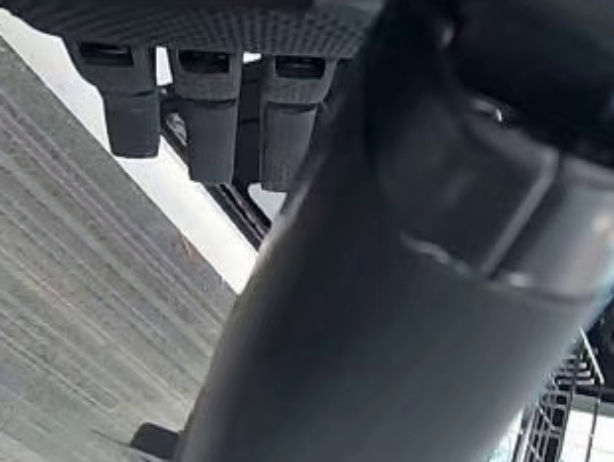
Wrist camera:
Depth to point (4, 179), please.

0.696 m.

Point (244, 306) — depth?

0.070 m.

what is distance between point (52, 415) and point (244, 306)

0.773 m.

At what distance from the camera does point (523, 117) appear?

0.056 m.

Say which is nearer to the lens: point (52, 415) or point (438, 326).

Point (438, 326).

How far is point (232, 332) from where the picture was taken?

0.071 m.

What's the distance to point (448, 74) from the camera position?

0.051 m.

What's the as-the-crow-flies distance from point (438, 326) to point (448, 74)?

0.023 m.

